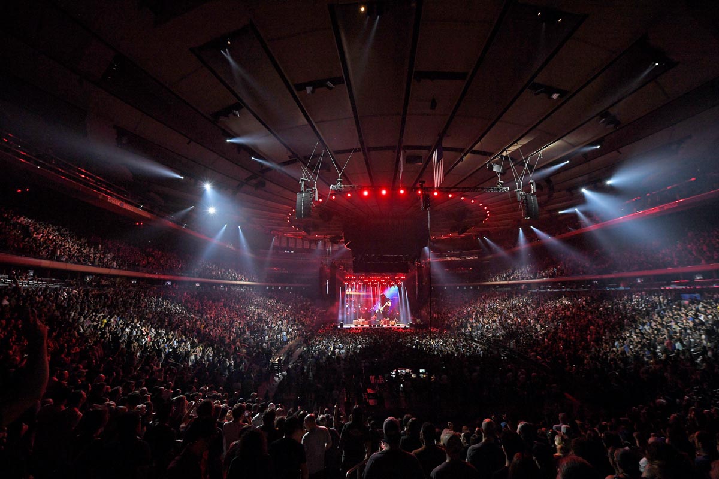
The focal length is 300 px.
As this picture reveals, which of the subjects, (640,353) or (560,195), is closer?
(640,353)

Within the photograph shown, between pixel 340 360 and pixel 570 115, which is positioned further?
pixel 340 360

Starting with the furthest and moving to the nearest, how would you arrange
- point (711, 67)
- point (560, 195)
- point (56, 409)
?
point (560, 195) > point (711, 67) > point (56, 409)

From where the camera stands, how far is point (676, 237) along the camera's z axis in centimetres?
1581

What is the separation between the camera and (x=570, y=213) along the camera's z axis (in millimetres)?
21203

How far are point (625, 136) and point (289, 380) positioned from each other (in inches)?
560

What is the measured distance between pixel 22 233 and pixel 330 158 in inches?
504

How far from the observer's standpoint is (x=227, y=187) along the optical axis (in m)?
12.8

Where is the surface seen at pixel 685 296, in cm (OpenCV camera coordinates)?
(1537, 270, 1436)

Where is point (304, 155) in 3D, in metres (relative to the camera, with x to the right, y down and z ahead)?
(-1.82, -2.74, 10.01)

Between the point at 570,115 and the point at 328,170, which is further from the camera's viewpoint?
the point at 328,170

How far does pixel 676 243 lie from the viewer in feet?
50.8

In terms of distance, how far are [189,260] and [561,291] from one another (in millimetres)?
28687

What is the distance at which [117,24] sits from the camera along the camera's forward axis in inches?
201

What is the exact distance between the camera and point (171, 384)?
27.8 ft

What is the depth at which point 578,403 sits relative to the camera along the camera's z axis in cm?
1094

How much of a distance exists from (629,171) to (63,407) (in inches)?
679

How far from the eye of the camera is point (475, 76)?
6.40 metres

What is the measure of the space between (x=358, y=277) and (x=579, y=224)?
106ft

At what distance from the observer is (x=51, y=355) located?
880cm

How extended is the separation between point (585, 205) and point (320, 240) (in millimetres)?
23665

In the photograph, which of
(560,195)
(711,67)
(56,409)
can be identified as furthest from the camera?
(560,195)

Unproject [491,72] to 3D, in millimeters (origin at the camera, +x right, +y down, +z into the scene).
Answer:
(2693, -3417, 6242)
